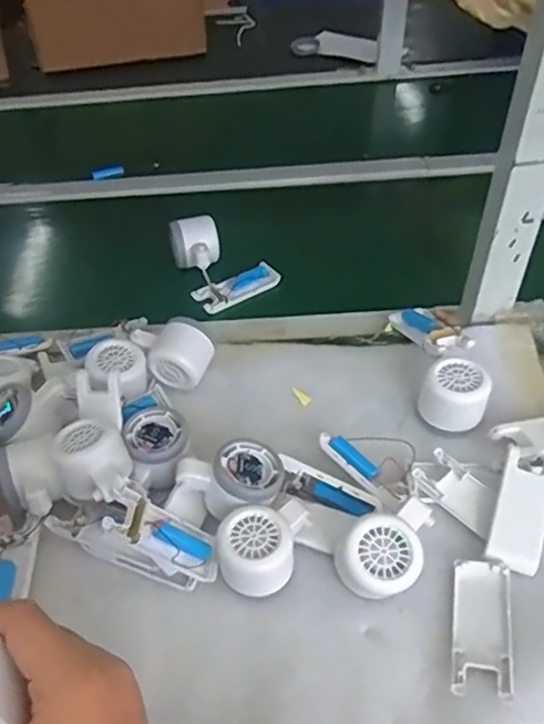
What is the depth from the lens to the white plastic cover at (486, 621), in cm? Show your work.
Edges: (500, 563), (500, 697)
Physical size across the view ≈ 9.7 cm
Size in the image = 697 - 563 = 134 px
Focal length ≈ 620 px
Distance from the camera = focal length · physical size / size in the image = 620 · 9.7 / 134 = 44.9 cm
